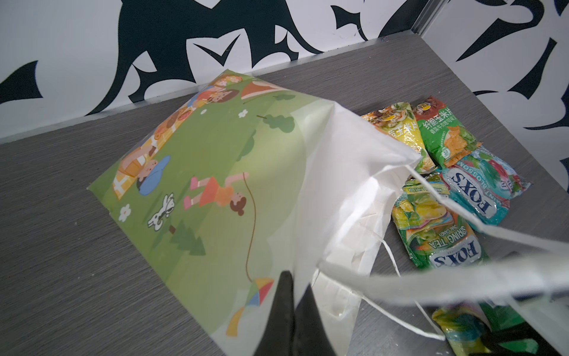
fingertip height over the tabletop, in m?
0.210 m
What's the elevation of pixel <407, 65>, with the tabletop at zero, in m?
0.000 m
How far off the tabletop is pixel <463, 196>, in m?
0.022 m
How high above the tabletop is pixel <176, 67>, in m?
0.026 m
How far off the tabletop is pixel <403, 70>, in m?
0.000 m
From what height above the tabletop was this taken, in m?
0.316 m
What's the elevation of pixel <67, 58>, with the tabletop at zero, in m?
0.072 m
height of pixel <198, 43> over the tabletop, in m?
0.058 m
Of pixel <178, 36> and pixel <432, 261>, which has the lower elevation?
pixel <432, 261>
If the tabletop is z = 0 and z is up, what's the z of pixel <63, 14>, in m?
0.122 m
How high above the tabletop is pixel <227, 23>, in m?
0.081 m
